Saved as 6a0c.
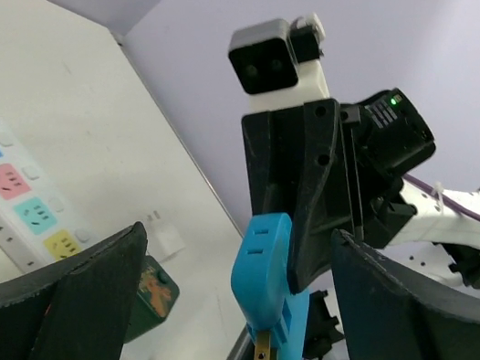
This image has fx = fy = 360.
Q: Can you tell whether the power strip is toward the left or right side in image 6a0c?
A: Left.
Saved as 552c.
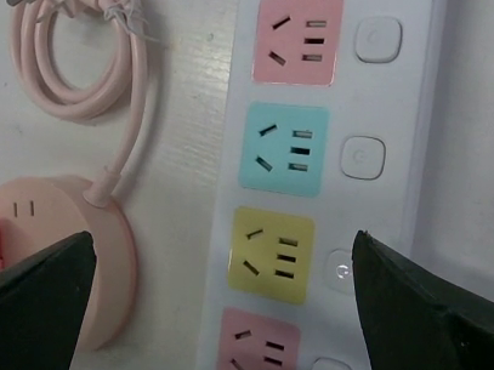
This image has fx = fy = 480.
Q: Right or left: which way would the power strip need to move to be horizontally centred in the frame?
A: Left.
